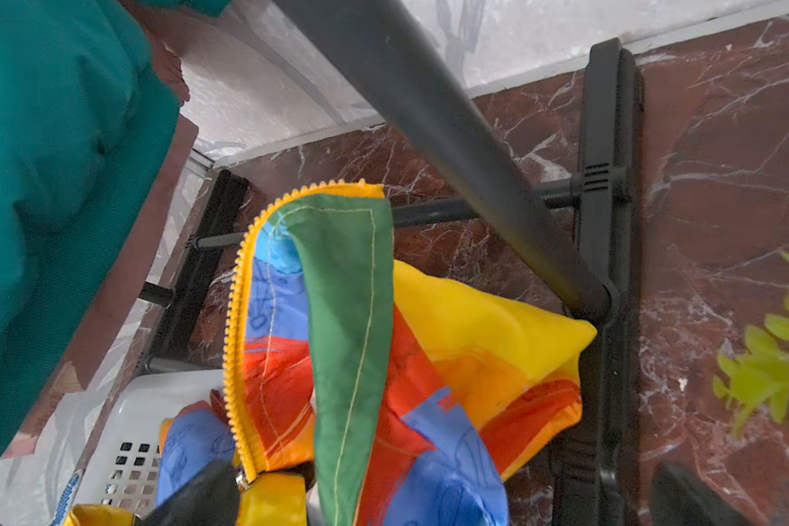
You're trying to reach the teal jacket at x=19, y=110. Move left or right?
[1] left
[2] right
1
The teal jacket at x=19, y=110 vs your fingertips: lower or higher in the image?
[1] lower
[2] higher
2
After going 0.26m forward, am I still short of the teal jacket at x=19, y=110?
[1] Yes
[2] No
2
